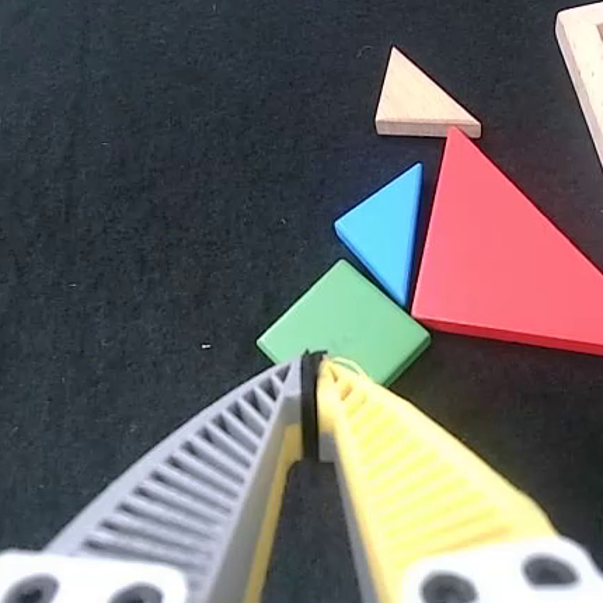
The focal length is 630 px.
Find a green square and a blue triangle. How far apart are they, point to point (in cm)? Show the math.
Green square: pixel (345, 326), depth ~ 17.0 cm
Blue triangle: pixel (387, 227), depth ~ 17.9 cm
Difference across the image ~ 2.9 cm
Depth difference = 17.9 - 17.0 = 0.9 cm
Total distance = sqrt(difference across the image**2 + depth difference**2) = sqrt(2.9**2 + 0.9**2) = 3.0 cm
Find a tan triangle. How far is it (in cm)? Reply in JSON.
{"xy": [419, 101], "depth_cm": 20.1}
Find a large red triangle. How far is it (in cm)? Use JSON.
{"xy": [509, 272], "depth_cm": 16.8}
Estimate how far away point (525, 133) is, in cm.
19.4
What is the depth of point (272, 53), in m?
0.229
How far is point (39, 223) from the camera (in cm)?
21.7
